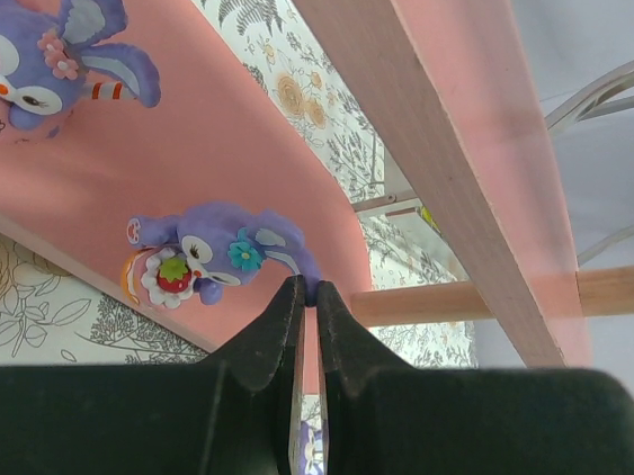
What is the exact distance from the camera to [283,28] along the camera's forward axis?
408 mm

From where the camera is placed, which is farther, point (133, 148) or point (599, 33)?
point (599, 33)

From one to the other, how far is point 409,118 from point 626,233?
0.673m

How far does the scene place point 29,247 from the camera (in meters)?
0.182

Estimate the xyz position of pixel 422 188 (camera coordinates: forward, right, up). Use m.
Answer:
(0.104, 0.025, 0.011)

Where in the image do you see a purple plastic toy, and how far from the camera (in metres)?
[216, 250], 0.168 metres

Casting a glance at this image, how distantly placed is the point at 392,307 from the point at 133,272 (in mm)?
218

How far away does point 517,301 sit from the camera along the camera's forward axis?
0.138 meters

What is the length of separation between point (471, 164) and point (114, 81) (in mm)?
135

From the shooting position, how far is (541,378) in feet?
0.110

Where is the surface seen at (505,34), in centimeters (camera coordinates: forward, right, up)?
(18.1, 7.8, 8.4)

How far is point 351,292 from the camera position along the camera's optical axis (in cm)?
37.1

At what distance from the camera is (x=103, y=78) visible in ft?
0.529

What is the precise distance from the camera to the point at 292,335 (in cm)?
9.8

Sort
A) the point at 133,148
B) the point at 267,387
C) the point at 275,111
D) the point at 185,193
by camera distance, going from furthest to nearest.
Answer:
the point at 275,111, the point at 185,193, the point at 133,148, the point at 267,387

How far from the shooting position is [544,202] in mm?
201

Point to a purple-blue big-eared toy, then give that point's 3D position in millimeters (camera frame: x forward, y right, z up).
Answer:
[53,47], at (131, -79, 57)

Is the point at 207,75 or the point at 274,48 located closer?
the point at 207,75

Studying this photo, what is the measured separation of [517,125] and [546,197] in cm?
6.2
